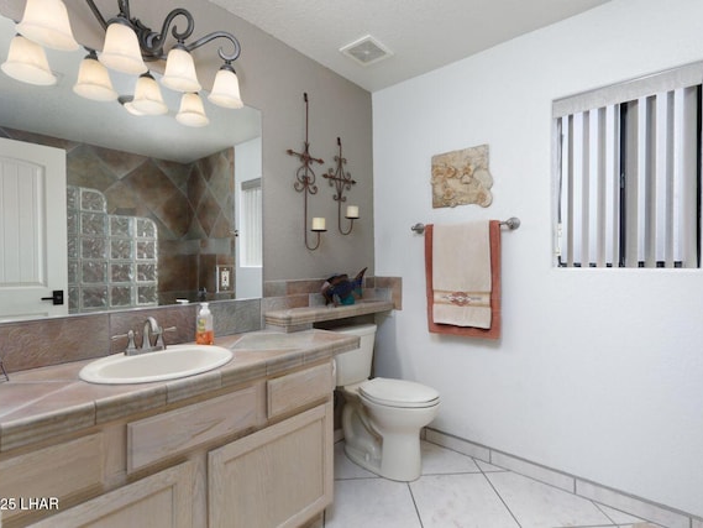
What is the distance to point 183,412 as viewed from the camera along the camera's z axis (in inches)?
43.1

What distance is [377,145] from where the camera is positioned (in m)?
2.63

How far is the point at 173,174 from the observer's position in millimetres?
1654

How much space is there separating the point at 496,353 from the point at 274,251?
139cm

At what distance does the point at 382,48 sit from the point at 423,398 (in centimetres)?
196

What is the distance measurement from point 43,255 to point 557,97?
92.9 inches

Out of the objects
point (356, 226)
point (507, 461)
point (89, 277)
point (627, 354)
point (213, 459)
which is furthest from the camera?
point (356, 226)

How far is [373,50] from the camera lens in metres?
2.10

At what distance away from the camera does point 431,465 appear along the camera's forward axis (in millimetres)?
2068

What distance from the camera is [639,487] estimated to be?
1608 mm

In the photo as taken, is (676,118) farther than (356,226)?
No

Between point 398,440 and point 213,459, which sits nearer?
point 213,459

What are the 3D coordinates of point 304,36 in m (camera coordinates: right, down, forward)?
(-0.25, -1.25, 1.99)

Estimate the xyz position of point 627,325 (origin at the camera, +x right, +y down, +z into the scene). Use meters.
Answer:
(1.29, 0.29, 1.64)

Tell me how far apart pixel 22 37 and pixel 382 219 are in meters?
1.95

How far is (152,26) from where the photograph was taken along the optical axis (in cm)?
153

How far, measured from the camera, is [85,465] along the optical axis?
91 cm

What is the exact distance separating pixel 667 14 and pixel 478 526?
239 cm

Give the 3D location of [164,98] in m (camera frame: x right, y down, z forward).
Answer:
(-0.80, -0.71, 1.58)

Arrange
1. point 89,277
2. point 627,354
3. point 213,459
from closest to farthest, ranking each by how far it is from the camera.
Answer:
point 213,459, point 89,277, point 627,354

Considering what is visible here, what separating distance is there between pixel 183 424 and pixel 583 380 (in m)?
1.80

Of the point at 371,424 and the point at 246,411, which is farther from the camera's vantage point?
the point at 371,424

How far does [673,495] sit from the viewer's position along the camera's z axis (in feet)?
4.99
